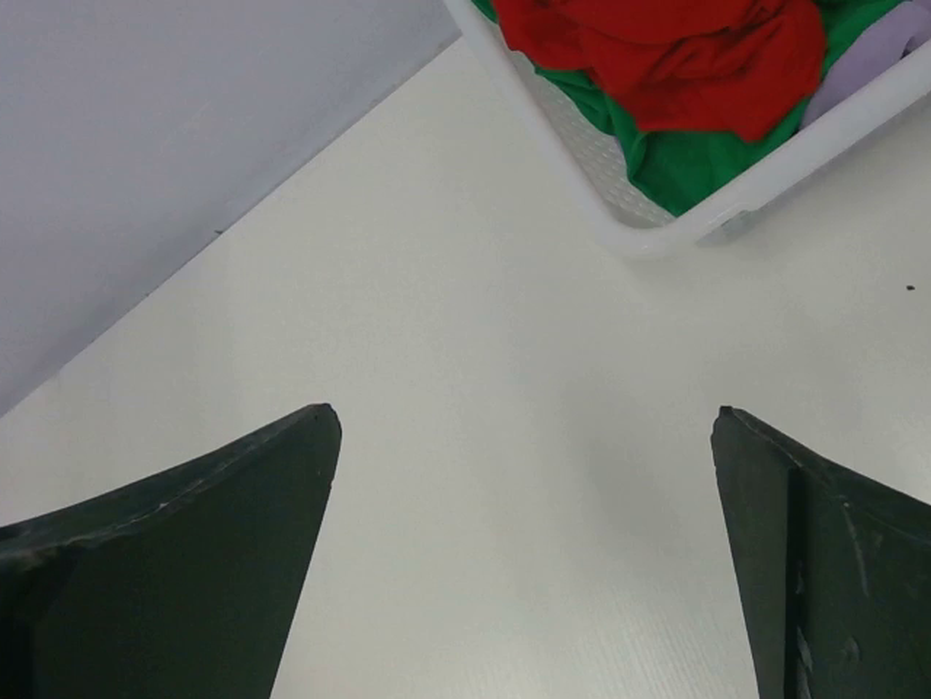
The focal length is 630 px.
> Rotate the picture 90 degrees clockwise: which edge, bottom or top, is the red tee at column 674, row 44 now closer to?
bottom
> Sweeping your eyes across from the left edge, would the green tee at column 674, row 153 be seen before or after the midpoint?
after
> Were the photo reflected across its vertical midline, where would the red tee at column 674, row 44 end up, left or right?
left
